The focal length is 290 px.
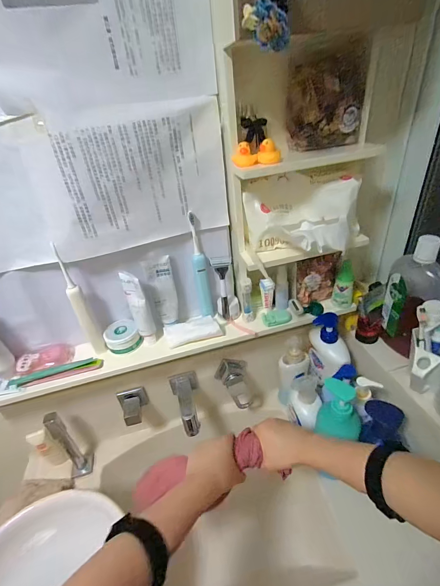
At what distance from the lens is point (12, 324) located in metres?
0.55

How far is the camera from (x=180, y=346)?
0.57 m

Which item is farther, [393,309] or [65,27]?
[393,309]

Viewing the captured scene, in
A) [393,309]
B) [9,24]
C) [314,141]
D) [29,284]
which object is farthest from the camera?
[393,309]

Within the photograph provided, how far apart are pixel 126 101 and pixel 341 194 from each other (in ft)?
1.18

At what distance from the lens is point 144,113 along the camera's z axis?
421mm

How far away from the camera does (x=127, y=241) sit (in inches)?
19.71

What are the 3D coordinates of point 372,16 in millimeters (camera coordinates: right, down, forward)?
(276, -499, 527)

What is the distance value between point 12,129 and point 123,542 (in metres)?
0.51

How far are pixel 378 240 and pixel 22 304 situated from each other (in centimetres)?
75.2

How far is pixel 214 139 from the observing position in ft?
1.52

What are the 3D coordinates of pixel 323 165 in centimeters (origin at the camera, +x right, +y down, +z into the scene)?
(18.0, -22.2, 50.9)

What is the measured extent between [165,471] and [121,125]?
1.776 feet

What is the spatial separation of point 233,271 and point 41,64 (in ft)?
1.43

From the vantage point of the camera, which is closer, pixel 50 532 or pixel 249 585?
pixel 50 532

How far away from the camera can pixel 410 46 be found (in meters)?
0.50

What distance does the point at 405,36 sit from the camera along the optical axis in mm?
498

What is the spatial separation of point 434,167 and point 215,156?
392 millimetres

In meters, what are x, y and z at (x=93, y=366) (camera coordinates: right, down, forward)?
(-0.244, 0.143, 0.561)

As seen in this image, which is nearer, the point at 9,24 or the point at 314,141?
the point at 9,24

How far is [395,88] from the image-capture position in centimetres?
53.7

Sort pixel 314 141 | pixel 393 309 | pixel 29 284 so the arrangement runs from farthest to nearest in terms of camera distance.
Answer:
pixel 393 309 → pixel 29 284 → pixel 314 141

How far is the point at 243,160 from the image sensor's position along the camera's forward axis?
427mm
